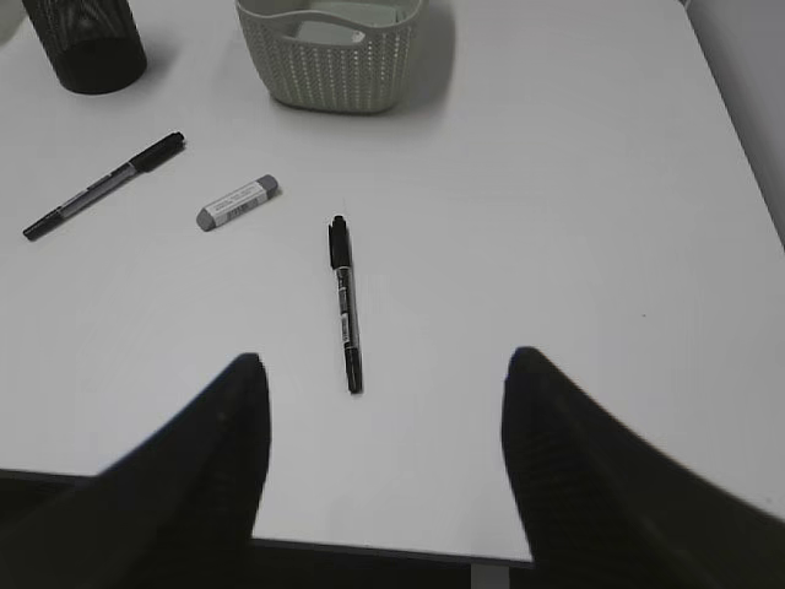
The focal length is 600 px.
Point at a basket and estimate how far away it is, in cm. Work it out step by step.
Position in the image: (333, 55)
Edge pixels: (250, 57), (415, 57)
Apparent size = 415 − 250 = 165 px
True size ≈ 13.4 cm
Depth = focal length × true size ÷ apparent size = 600 × 13.4 ÷ 165 = 48.7 cm
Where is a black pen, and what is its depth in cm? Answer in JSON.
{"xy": [345, 302], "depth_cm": 39.6}
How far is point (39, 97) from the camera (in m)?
0.526
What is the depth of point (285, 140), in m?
0.503
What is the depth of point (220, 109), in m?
0.524
